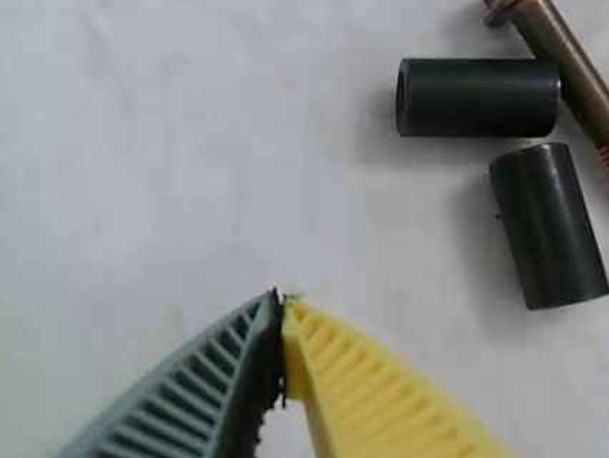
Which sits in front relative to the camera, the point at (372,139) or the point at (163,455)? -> The point at (163,455)
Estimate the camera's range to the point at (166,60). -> 15.6 centimetres
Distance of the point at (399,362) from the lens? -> 11.6 centimetres
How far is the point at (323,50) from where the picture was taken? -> 15.5 centimetres
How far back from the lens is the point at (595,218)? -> 15.0 centimetres
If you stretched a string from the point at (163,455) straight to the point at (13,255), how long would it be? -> 7.7 centimetres
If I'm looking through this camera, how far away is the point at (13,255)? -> 14.9 centimetres
